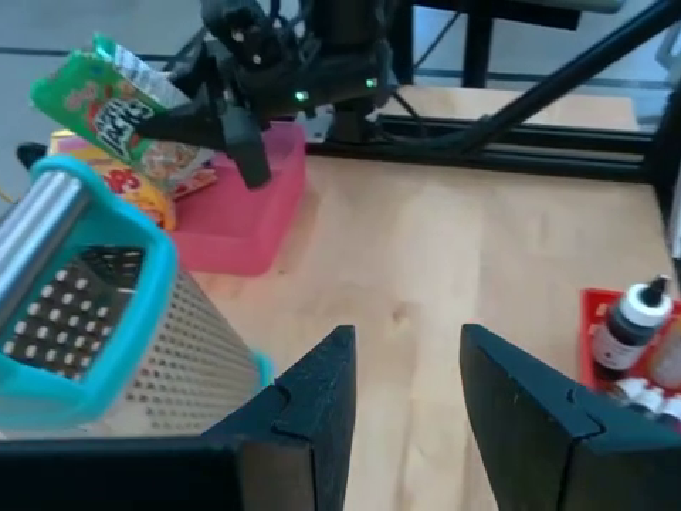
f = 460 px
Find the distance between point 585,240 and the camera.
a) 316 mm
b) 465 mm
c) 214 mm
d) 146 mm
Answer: b) 465 mm
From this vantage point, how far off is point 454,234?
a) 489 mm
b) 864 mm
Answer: a) 489 mm
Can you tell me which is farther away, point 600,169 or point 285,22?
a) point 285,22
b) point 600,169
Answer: b) point 600,169
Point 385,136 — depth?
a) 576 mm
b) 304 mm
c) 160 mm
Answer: a) 576 mm
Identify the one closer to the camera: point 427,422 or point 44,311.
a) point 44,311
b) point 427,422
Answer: a) point 44,311
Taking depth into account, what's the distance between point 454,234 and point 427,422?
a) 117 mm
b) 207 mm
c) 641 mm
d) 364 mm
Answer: b) 207 mm
